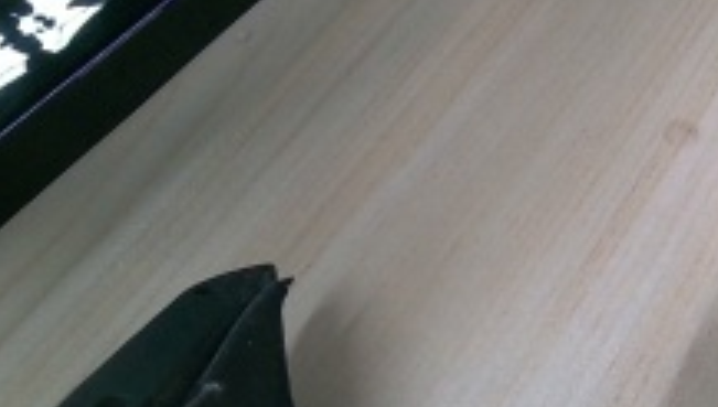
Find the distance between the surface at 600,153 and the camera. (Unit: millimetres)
123 mm.
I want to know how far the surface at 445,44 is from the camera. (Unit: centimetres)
14.1 cm.
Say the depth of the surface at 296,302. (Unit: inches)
4.5 in.
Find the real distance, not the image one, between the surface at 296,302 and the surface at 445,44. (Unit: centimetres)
5.9 cm.
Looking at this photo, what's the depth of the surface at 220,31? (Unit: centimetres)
14.8 cm.
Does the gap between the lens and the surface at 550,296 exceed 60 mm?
Yes.
